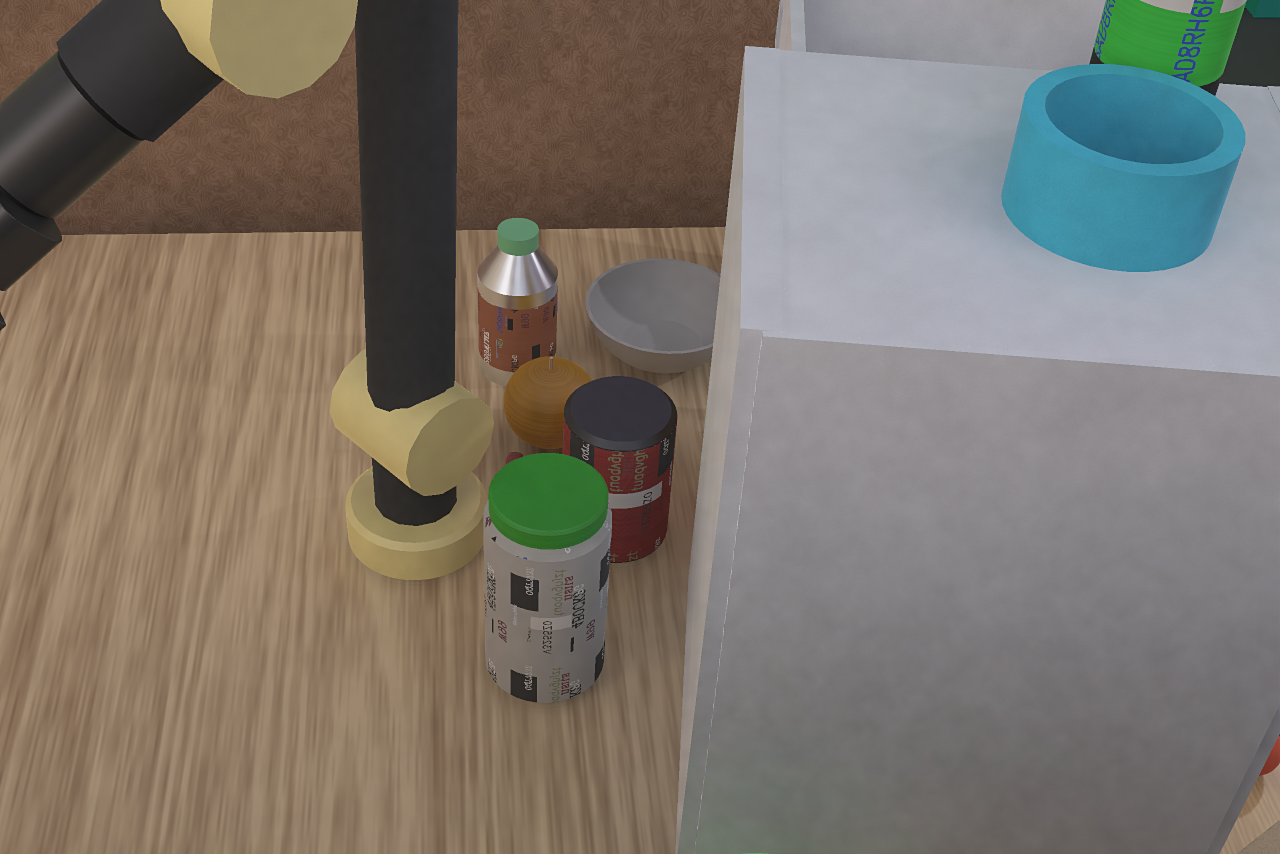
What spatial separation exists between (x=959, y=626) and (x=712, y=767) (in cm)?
15.9

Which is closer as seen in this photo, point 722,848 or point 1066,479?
point 1066,479

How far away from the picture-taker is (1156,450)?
2.179 ft

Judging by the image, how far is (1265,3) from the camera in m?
3.18

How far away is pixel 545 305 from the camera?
3.870ft

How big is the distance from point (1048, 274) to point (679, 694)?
1.391ft

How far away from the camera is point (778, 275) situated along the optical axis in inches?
26.31

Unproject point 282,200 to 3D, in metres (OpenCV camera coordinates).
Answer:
(-0.314, -0.199, 1.404)

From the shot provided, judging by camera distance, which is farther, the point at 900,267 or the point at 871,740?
the point at 871,740

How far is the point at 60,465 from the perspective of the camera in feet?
3.70

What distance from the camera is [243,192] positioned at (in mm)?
1394

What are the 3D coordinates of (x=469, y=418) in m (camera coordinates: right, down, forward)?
(-0.107, -0.005, 1.005)

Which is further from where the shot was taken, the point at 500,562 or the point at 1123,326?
the point at 500,562

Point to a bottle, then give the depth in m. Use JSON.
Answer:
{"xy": [516, 302], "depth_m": 1.167}

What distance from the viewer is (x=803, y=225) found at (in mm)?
699

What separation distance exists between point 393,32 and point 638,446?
0.31 m

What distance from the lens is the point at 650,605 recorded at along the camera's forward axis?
1057mm

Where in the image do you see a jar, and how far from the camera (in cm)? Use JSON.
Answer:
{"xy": [546, 576], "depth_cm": 91.0}

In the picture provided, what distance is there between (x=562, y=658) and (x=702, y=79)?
1.986 feet
